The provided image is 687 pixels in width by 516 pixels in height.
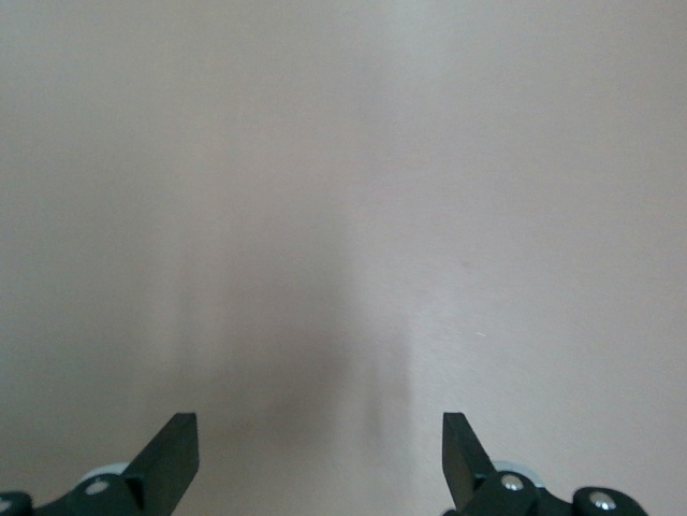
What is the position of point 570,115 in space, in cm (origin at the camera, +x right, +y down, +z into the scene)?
(14.4, -9.4, 26.5)

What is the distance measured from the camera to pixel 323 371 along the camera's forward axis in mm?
249

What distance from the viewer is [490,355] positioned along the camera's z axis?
0.797 ft

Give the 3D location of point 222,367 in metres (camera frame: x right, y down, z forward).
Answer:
(-0.075, 0.063, 0.252)

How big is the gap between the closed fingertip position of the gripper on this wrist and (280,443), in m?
0.10

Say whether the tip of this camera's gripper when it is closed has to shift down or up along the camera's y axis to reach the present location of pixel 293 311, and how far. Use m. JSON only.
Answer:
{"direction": "up", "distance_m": 0.033}

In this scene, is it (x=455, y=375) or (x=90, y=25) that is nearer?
(x=455, y=375)

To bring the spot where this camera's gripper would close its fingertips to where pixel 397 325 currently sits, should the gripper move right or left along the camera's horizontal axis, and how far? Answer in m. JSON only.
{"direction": "right", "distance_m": 0.041}

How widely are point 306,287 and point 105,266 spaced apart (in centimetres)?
13.1

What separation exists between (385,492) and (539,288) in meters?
0.15

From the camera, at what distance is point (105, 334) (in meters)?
0.26

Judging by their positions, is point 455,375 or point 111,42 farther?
point 111,42

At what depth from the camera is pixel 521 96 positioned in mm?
269

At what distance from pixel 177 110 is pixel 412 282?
0.19 metres

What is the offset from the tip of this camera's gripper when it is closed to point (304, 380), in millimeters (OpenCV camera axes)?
(-15, 8, 84)

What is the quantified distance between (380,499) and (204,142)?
246 millimetres

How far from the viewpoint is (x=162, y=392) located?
0.822 ft

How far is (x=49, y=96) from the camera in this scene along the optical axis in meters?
0.28

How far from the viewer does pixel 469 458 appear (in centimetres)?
11.7

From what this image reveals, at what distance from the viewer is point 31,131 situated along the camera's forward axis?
0.28m

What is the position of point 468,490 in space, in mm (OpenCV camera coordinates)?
(34, 64, 116)

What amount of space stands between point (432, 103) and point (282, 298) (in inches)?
6.22

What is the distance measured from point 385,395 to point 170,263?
15.7cm

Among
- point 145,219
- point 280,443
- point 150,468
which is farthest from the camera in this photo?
point 145,219

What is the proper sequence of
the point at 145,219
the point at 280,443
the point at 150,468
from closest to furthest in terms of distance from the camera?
the point at 150,468 < the point at 280,443 < the point at 145,219

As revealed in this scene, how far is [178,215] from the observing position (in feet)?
0.88

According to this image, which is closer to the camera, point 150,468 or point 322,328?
point 150,468
